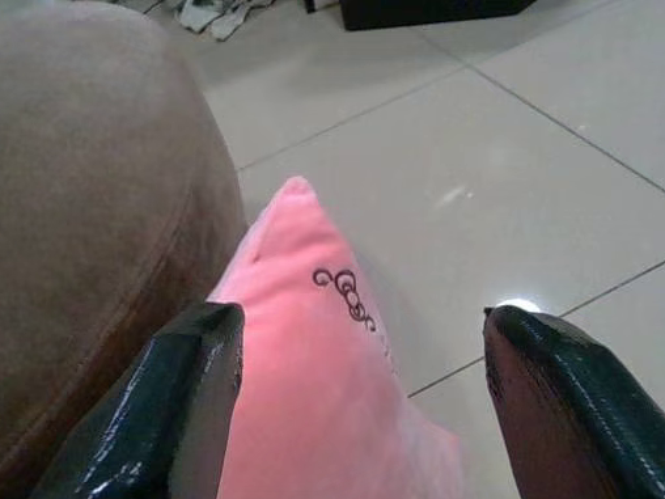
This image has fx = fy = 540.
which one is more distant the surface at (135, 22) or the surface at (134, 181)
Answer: surface at (135, 22)
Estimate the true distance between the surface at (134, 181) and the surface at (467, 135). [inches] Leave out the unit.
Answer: 26.1
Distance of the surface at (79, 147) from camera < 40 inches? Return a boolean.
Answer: True
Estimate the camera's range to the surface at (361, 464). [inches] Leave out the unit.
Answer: 12.2
